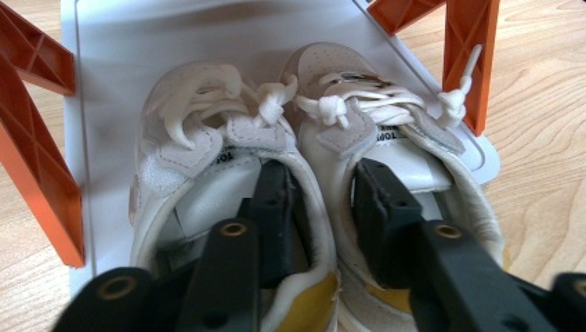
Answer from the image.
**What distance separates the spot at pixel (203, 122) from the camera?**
102 millimeters

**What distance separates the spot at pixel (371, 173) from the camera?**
92 millimeters

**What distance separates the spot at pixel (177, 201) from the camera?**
88 millimeters

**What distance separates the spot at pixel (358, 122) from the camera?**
109 millimeters

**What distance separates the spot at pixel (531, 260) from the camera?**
165 millimeters

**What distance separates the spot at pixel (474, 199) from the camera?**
108 millimeters

